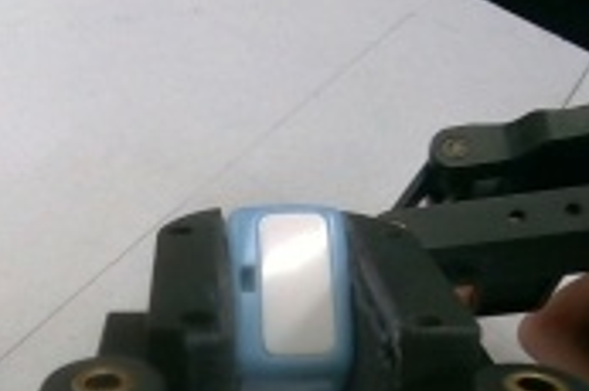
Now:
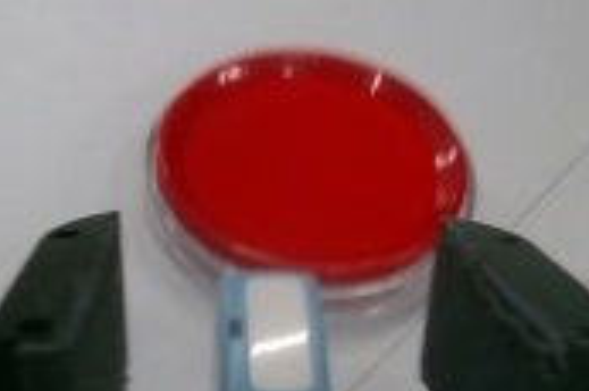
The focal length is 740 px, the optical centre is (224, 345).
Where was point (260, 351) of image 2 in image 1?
moved
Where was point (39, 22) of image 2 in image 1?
out of view
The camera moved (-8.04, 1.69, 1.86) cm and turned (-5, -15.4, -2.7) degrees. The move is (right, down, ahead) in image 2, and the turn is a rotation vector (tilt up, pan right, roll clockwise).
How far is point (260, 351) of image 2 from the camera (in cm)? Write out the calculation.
Same point in image 1: it moved, so can't triangulate
Depth by eye ≈ 9.8 cm
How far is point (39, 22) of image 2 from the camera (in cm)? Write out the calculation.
Same point in image 1: out of view, so can't triangulate
Depth by eye ≈ 22.3 cm
